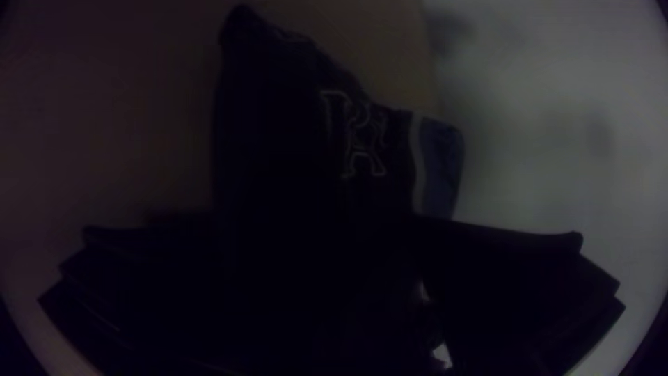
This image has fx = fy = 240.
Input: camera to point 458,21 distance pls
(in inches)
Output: 12.1
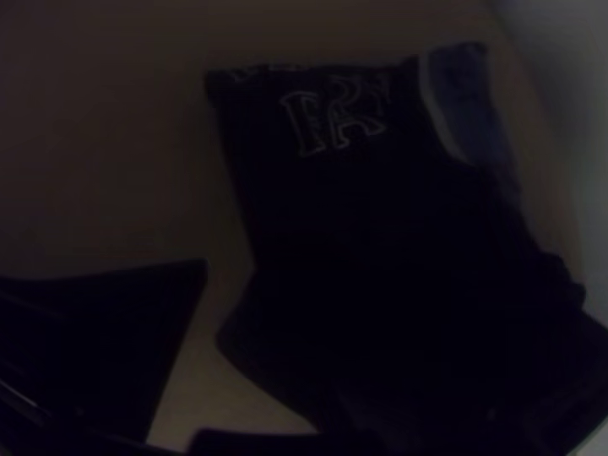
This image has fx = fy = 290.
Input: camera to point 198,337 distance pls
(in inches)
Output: 5.7
